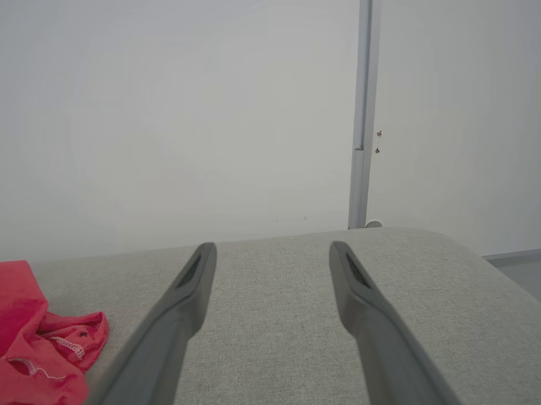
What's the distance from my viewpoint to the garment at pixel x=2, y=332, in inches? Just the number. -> 8.5
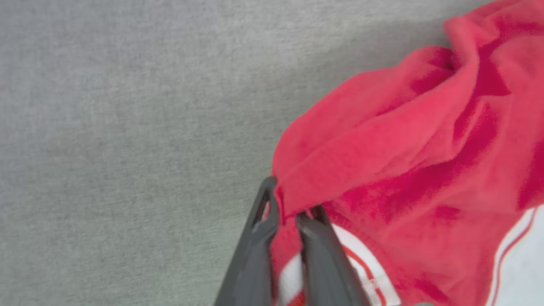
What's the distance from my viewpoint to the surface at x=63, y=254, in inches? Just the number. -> 6.3
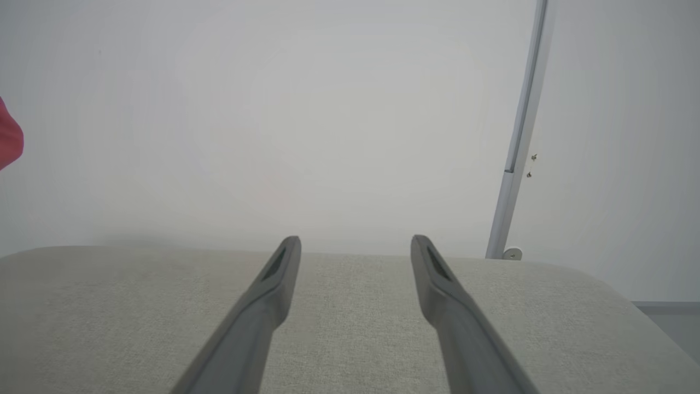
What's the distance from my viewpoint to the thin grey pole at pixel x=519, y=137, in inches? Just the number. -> 21.4
